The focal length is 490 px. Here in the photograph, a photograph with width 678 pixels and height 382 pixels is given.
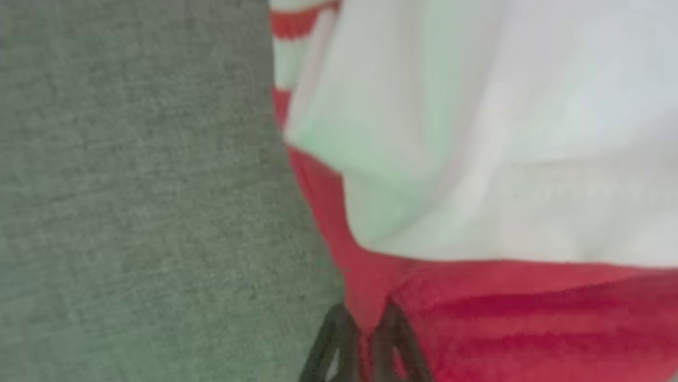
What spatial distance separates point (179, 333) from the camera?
0.325 ft

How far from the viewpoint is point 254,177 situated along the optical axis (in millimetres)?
94

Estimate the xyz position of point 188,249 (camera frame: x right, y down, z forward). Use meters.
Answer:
(-0.029, 0.012, 0.095)

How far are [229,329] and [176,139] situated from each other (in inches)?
1.58

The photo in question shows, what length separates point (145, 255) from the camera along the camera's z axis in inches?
3.71

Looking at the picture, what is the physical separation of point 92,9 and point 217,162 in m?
0.032

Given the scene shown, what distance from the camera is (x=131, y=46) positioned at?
0.282 feet

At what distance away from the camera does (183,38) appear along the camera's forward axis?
0.285 feet

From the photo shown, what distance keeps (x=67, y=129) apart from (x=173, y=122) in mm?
18

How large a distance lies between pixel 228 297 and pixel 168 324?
13mm

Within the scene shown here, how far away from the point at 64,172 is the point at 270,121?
3.7cm

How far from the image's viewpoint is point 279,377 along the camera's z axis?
0.105 meters

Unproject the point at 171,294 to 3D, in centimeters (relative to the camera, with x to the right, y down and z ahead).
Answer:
(-3.3, 2.1, 9.7)

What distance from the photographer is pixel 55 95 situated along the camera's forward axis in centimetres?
8.6

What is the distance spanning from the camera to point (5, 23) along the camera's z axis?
8.3cm

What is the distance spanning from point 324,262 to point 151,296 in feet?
0.114

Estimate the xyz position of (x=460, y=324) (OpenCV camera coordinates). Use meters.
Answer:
(0.027, 0.029, 0.102)

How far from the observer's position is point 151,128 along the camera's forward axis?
89mm
